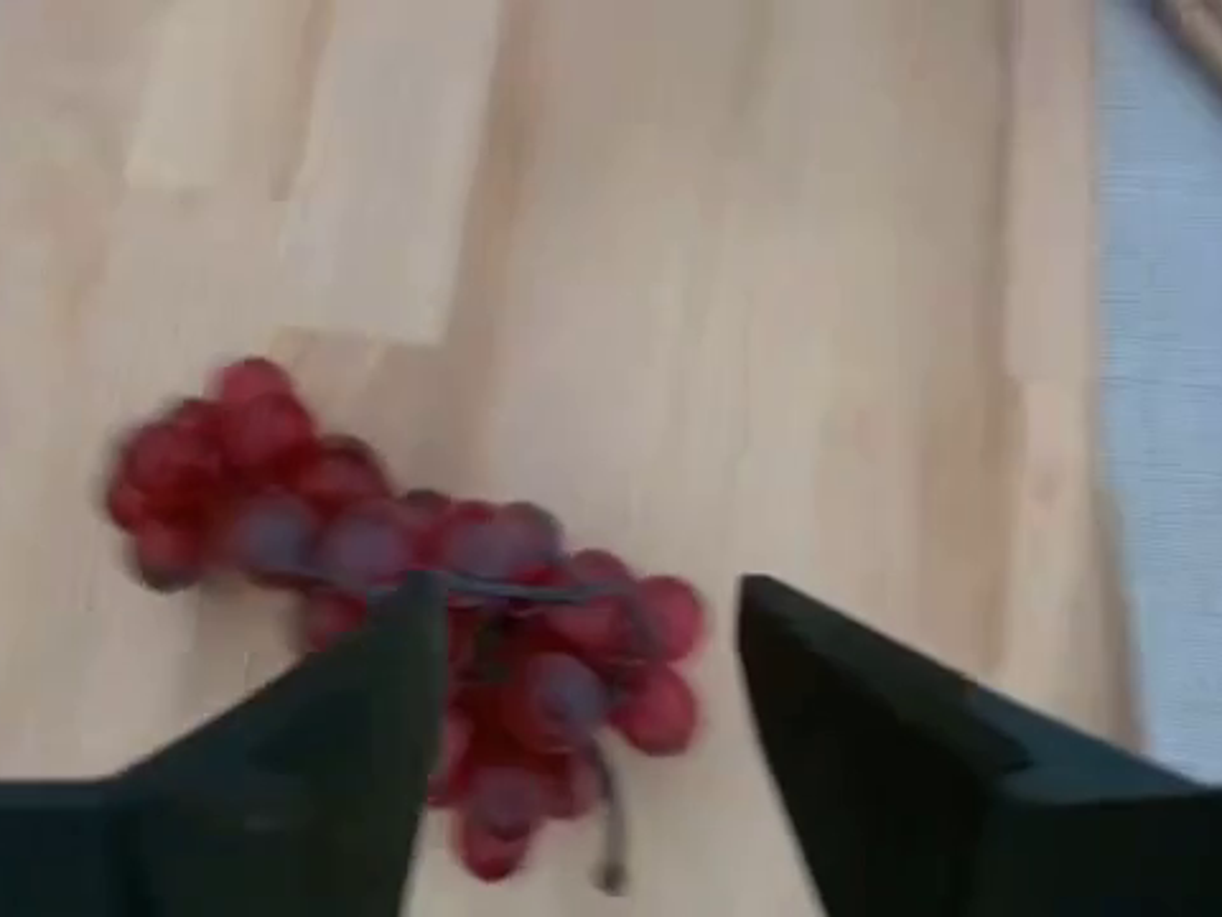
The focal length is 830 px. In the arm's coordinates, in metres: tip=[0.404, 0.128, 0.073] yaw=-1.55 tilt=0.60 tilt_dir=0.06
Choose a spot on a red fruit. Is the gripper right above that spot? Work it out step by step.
Red fruit: pixel (658, 711)
Spot straight below the gripper: (589, 621)
Gap right in the image ≈ 0.013 m
Gap up in the image ≈ -0.016 m
Image right, in the arm's axes = (cos(yaw), sin(yaw)) = (cos(-1.55), sin(-1.55)) = (0.021, -1.000)
Image up, in the arm's axes = (-sin(yaw), cos(yaw)) = (1.000, 0.021)
Move = gap right · image right + gap up · image up = 0.013 · (0.021, -1.000) + (-0.016) · (1.000, 0.021) = (-0.016, -0.013) m
Goal = tip + move = (0.404, 0.128) + (-0.016, -0.013) = (0.388, 0.115) m
Length of the move = √((-0.016)² + (-0.013)²) = 0.021 m
Lined up (within 0.02 m)? 0.021 ≥ 0.02, so no
